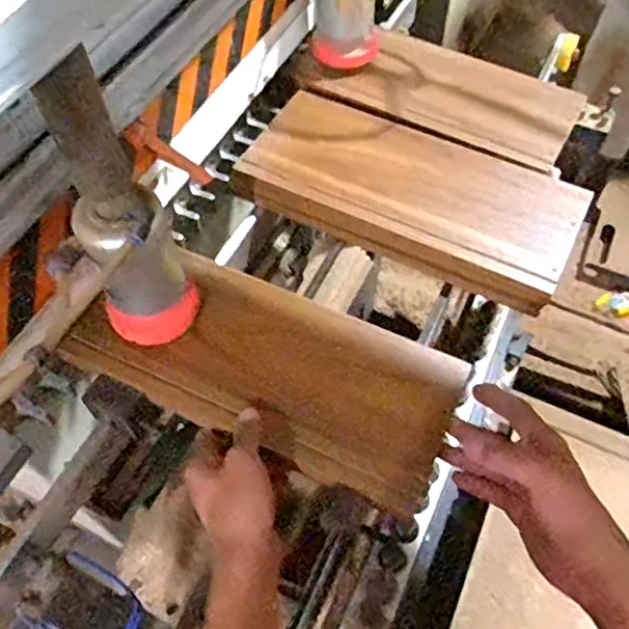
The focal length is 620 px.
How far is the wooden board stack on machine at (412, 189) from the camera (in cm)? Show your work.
Opposite edges: (261, 134), (569, 257)
Actual span ≈ 36.0 cm
Span in the image = √((569 - 261)² + (257 - 134)²) = 332 px
Distance = focal length × actual span / span in the image = 620 × 36.0 / 332 = 67.2 cm
